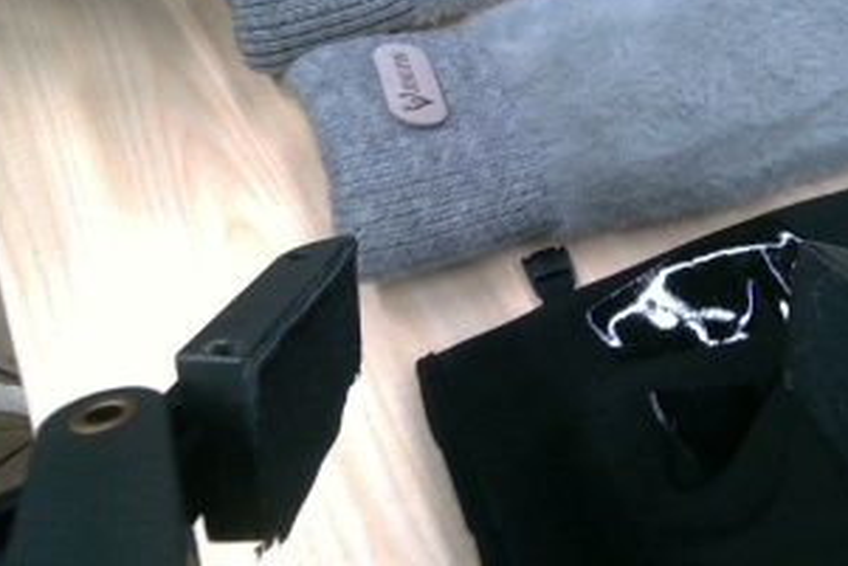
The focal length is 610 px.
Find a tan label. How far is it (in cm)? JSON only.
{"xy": [409, 88], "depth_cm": 17.6}
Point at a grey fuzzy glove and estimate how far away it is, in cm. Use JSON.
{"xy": [671, 85], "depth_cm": 17.8}
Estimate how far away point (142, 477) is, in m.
0.053
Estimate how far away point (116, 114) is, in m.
0.220
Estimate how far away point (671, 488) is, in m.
0.140
